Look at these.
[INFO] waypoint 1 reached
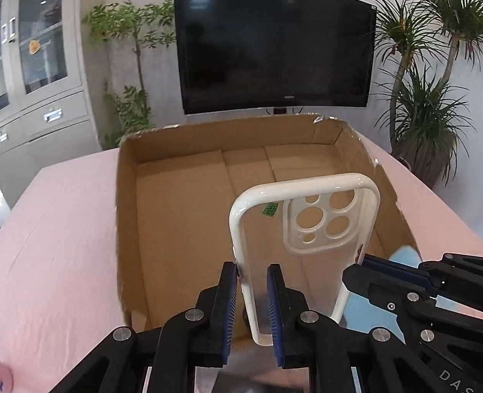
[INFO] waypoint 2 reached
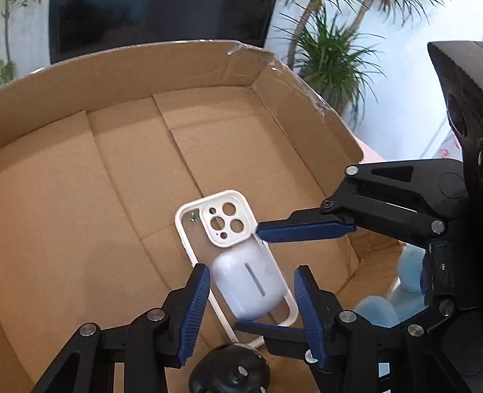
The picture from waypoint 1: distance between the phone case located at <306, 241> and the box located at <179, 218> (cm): 26
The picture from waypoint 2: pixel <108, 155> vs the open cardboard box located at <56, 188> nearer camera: open cardboard box located at <56, 188>
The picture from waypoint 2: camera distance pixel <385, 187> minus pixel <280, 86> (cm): -20
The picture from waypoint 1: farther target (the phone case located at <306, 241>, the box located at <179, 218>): box
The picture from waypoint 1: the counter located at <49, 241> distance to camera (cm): 41
